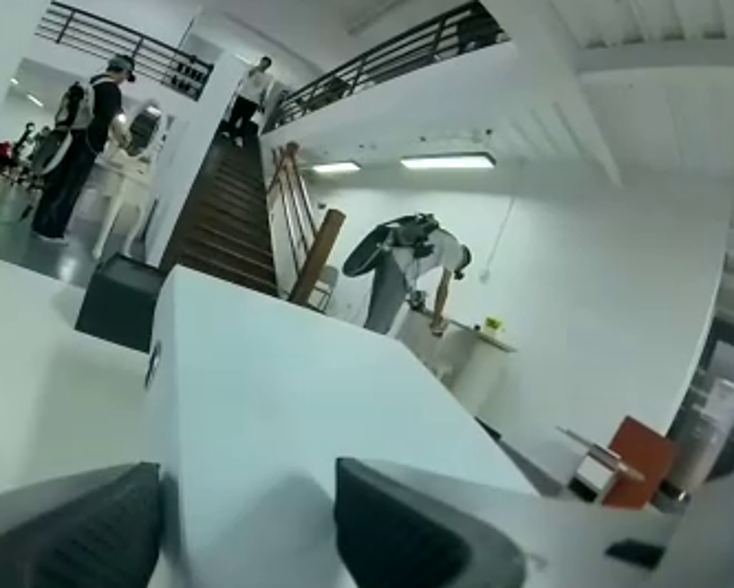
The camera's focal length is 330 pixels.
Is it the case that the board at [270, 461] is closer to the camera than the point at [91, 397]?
Yes.

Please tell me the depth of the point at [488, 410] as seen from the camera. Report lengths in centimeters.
313.0cm, roughly.

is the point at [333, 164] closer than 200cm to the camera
No.

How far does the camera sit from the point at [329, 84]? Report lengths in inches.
Maybe 218.6in.

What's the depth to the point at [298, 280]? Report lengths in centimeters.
354.4cm from the camera.

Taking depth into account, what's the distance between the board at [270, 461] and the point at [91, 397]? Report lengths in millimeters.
My estimate is 224mm.

